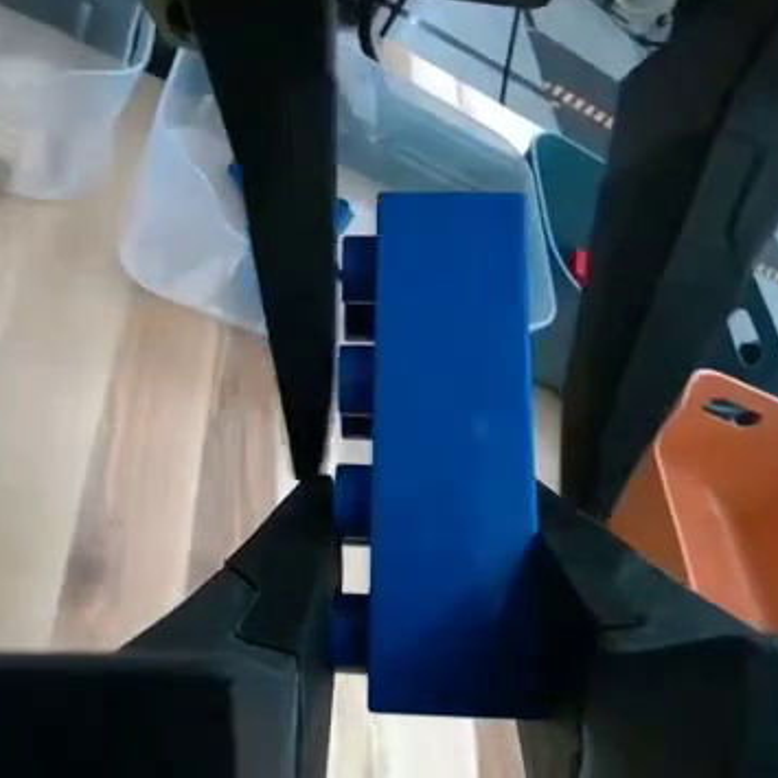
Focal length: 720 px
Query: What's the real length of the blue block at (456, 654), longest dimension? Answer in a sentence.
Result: Physically, the blue block at (456, 654) is about 6.5 cm in length.
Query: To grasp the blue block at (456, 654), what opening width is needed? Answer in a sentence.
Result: The width across the blue block at (456, 654) works out to 1.9 cm.
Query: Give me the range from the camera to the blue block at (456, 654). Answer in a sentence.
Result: The estimated depth of the blue block at (456, 654) from the camera is 8.0 cm.
